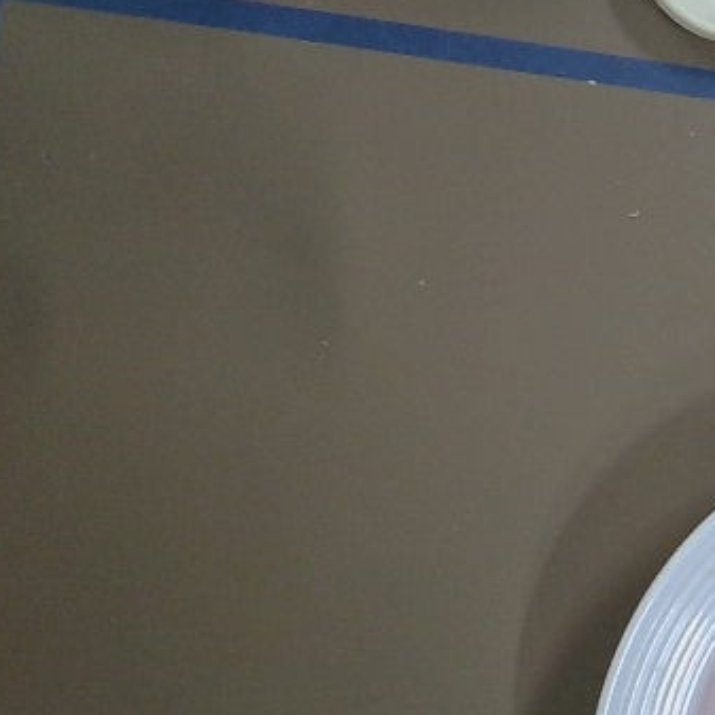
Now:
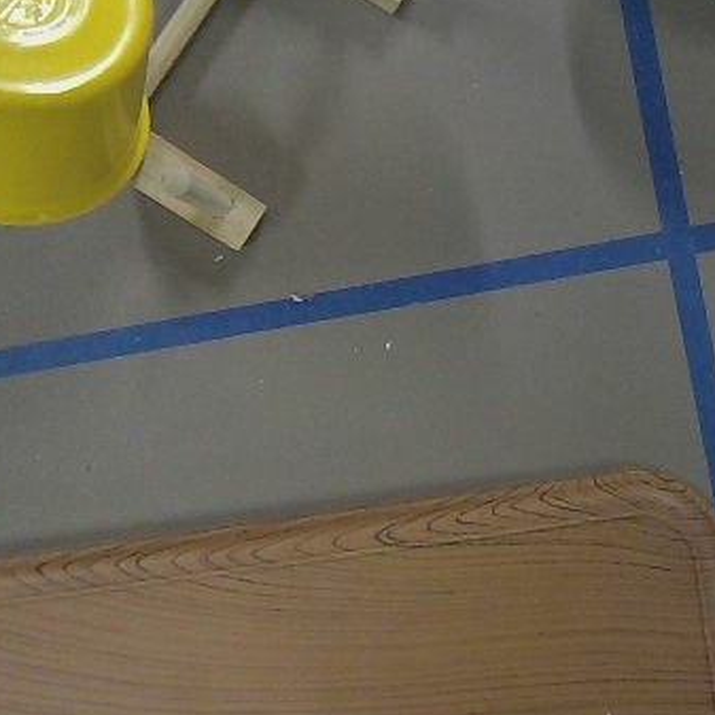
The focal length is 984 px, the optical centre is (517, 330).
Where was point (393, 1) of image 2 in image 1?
out of view
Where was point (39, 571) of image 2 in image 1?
out of view
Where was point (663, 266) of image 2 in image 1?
out of view
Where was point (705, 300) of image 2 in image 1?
out of view
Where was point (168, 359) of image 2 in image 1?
out of view
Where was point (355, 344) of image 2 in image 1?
out of view
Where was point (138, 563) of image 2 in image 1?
out of view
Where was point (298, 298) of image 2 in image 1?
out of view
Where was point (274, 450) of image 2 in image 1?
out of view
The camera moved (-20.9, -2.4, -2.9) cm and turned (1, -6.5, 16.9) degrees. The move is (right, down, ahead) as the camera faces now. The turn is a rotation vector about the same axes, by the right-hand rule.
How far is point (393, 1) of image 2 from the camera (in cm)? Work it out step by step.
In image 1: out of view, so can't triangulate
Depth by eye: about 33.9 cm
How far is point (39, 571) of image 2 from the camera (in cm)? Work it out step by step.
In image 1: out of view, so can't triangulate
Depth by eye: about 32.9 cm
